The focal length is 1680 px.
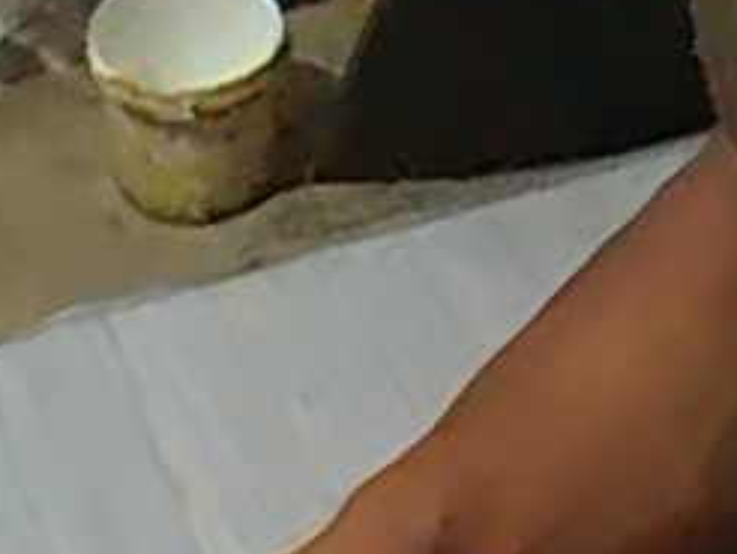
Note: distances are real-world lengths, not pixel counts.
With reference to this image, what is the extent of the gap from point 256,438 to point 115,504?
8.3 centimetres

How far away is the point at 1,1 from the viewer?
140.4cm

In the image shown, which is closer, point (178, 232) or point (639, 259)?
point (639, 259)

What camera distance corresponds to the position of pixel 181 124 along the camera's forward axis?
3.318 feet

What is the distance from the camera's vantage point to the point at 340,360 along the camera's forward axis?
918 millimetres

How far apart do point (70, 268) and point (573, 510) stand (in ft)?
2.545

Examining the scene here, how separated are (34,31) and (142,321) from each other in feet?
1.881

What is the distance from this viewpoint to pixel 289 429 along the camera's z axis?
0.902 metres

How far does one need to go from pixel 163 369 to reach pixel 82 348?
45 mm

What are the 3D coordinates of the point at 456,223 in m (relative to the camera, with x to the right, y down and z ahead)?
(0.049, -0.030, 0.950)

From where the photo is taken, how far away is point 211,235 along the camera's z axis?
1088 millimetres

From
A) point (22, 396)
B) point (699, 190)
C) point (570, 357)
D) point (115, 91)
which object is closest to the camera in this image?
point (570, 357)

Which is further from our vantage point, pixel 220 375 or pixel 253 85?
pixel 253 85

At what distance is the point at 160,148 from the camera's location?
1.022 m

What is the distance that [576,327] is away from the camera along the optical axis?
39.4 centimetres

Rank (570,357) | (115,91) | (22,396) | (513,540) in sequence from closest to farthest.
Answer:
(513,540), (570,357), (22,396), (115,91)

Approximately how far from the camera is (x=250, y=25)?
104.9cm

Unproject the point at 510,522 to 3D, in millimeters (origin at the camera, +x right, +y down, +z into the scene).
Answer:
(28, 48, 333)

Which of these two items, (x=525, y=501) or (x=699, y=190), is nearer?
(x=525, y=501)

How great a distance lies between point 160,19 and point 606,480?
2.465 ft

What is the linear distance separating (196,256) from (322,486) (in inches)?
9.18

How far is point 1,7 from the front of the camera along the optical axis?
1.401 m

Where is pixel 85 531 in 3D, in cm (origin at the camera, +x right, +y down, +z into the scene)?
(-14.8, 13.4, 86.9)
